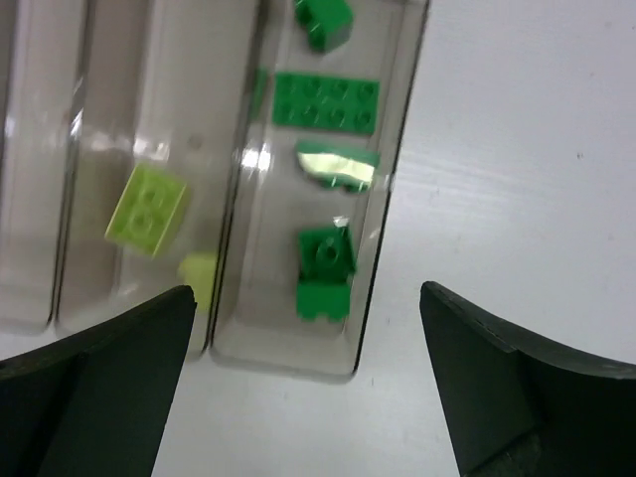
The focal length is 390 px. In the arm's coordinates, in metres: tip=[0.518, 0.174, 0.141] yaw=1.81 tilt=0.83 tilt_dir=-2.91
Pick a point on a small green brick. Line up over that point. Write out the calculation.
Small green brick: at (328, 257)
Going straight down, the gripper lands at: (309, 267)
Gap right in the picture ≈ 0.012 m
Gap up in the picture ≈ 0.005 m
Picture right, in the arm's axes = (cos(yaw), sin(yaw)) = (cos(1.81), sin(1.81)) = (-0.237, 0.972)
Picture up, in the arm's axes = (-sin(yaw), cos(yaw)) = (-0.972, -0.237)
Move = gap right * picture right + gap up * picture up = 0.012 * (-0.237, 0.972) + 0.005 * (-0.972, -0.237) = (-0.008, 0.010) m
New position = tip + move = (0.518, 0.174) + (-0.008, 0.010) = (0.510, 0.184) m
Length of the move = sqrt((-0.008)^2 + 0.010^2) = 0.013 m
Lined up before the move (within 0.02 m)? 0.013 < 0.02, so yes
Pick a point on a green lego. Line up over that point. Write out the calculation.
Green lego: at (332, 103)
Going straight down, the gripper lands at: (309, 267)
Gap right in the picture ≈ 0.014 m
Gap up in the picture ≈ 0.096 m
Picture right, in the arm's axes = (cos(yaw), sin(yaw)) = (cos(1.81), sin(1.81)) = (-0.237, 0.972)
Picture up, in the arm's axes = (-sin(yaw), cos(yaw)) = (-0.972, -0.237)
Move = gap right * picture right + gap up * picture up = 0.014 * (-0.237, 0.972) + 0.096 * (-0.972, -0.237) = (-0.097, -0.009) m
New position = tip + move = (0.518, 0.174) + (-0.097, -0.009) = (0.421, 0.165) m
Length of the move = sqrt((-0.097)^2 + (-0.009)^2) = 0.097 m
Lined up before the move (within 0.02 m)? 0.097 >= 0.02, so no
